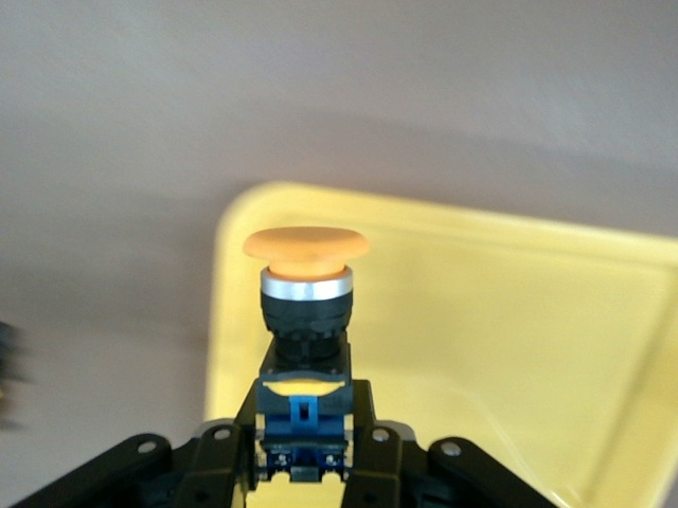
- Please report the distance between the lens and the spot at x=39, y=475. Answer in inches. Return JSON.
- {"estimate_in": 11.1}
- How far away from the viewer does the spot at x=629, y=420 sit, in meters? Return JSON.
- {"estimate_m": 0.312}
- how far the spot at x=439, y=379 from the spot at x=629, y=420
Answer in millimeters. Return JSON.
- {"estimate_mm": 160}
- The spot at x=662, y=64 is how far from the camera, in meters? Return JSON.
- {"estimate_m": 0.239}
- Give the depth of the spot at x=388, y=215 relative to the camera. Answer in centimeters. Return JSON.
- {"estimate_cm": 23.1}
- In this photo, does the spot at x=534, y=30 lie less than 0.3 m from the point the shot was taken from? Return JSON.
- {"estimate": true}
